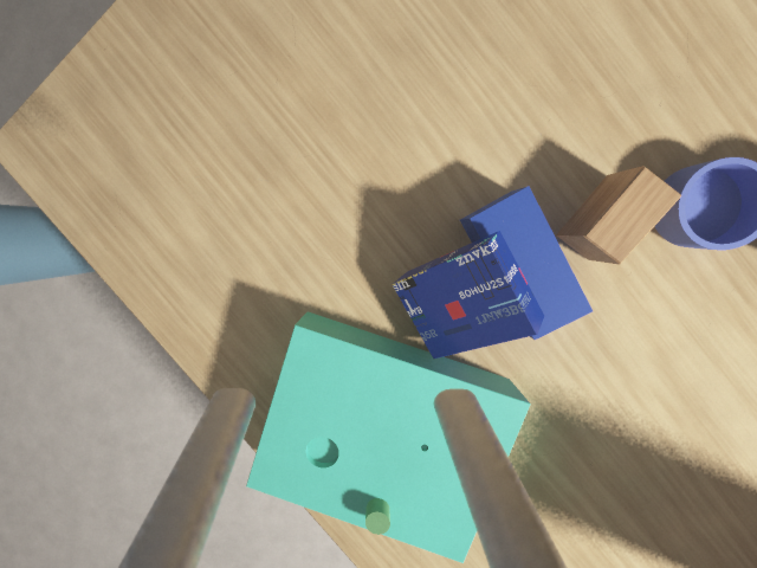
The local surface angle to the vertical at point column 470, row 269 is 56°.
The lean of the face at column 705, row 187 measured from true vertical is 90°.
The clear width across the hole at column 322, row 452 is 3 centimeters.
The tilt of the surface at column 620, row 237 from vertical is 90°.
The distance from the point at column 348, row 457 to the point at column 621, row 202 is 27 centimeters.
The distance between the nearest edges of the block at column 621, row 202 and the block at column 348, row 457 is 12 centimeters.
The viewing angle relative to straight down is 8°.
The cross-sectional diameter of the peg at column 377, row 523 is 2 centimeters.
